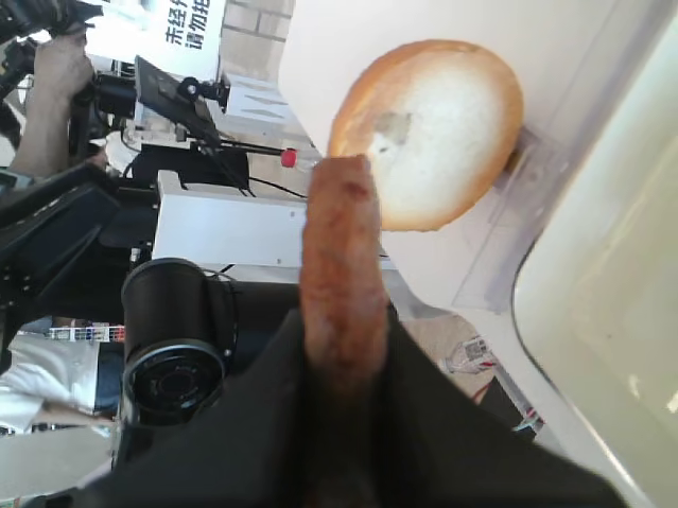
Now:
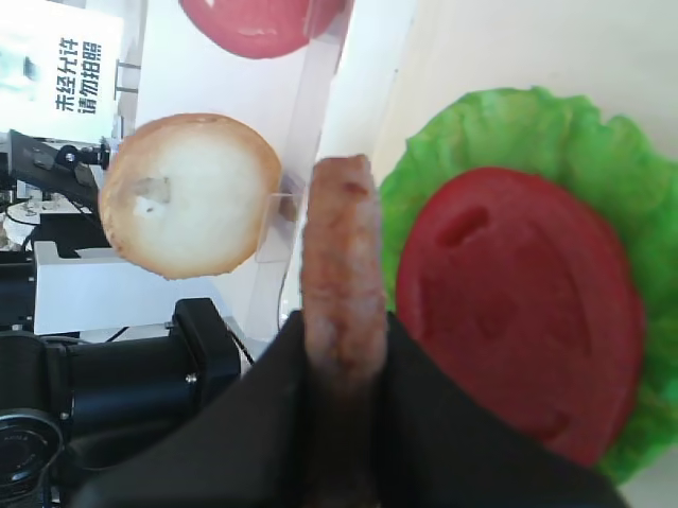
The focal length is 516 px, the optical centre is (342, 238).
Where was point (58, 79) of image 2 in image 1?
[171, 11]
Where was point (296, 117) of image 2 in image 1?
[553, 56]
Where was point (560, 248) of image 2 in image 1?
out of view
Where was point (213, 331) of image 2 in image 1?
hidden
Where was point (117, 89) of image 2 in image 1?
[223, 26]
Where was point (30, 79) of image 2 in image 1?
[145, 8]
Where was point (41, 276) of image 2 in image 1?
[164, 204]
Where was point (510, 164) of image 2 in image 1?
out of view
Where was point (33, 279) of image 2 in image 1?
[157, 207]
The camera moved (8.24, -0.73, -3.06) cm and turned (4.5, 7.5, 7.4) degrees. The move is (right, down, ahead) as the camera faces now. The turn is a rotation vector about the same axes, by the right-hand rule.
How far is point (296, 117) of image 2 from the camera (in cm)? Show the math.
In image 1: (553, 56)
Lens distortion: small
With the camera's turn undone = (553, 56) rotated by (-4.5, -7.5, -7.4) degrees = (453, 87)
Parallax in x = 453 - 296 = 157 px
Pixels from centre = 453 - 342 = 111 px
Depth = (focal length · move right - pixels from centre · move ahead) / parallax = (516 · 8.24 - 111 · (-3.06)) / 157 = (4251.84 - (-339.66)) / 157 = 4591.5 / 157 = 29.2 cm
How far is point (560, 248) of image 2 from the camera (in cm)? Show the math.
In image 1: out of view, so can't triangulate
Depth ≈ 12.2 cm
